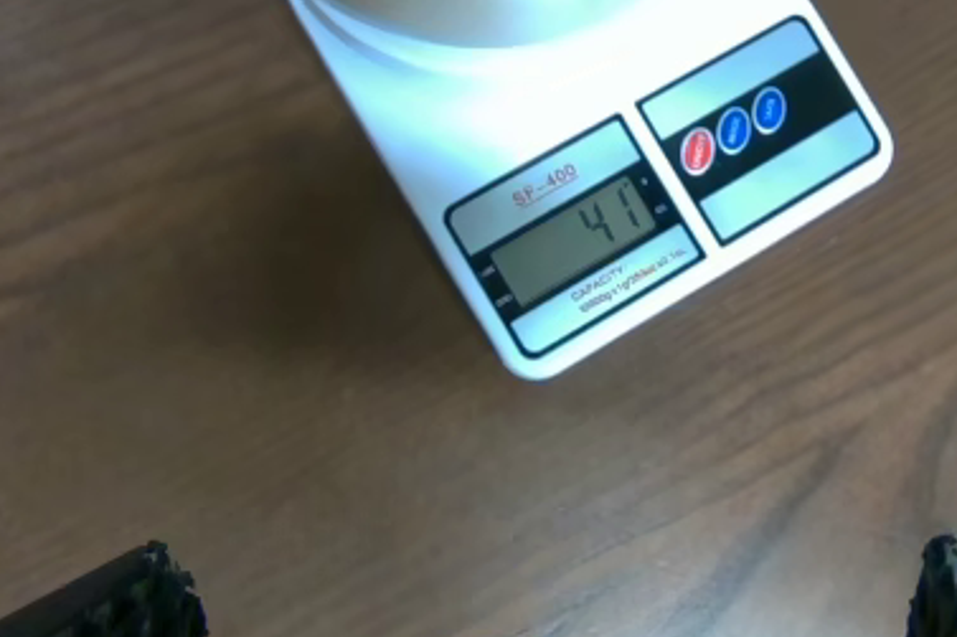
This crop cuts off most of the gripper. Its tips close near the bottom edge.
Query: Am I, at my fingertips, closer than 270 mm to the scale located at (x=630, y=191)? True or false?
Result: true
